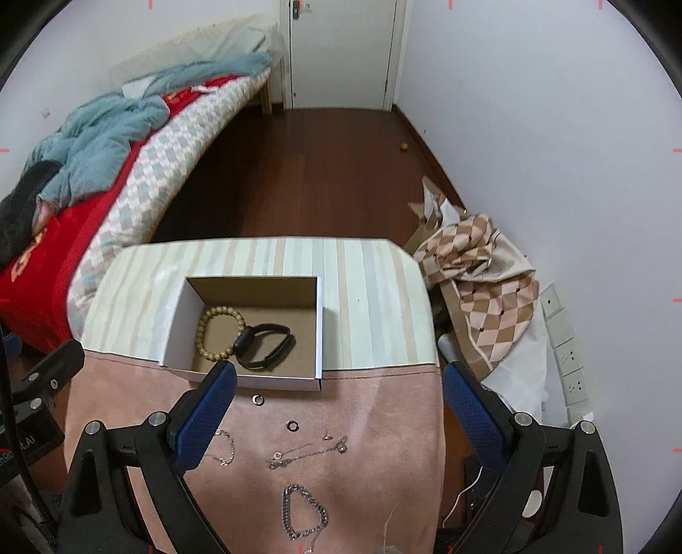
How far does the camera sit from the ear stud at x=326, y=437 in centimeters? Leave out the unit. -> 26.9
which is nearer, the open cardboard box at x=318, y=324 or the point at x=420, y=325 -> open cardboard box at x=318, y=324
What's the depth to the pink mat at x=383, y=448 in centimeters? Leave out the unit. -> 26.6
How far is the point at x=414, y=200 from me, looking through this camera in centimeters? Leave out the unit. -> 120.8
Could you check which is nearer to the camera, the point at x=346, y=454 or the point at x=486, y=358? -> point at x=346, y=454
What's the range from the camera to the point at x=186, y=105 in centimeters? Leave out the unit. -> 80.7
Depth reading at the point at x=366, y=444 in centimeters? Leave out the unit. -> 26.8
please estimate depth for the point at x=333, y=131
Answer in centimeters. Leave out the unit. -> 160.2
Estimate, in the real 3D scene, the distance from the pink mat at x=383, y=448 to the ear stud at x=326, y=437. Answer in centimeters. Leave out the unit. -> 6.9
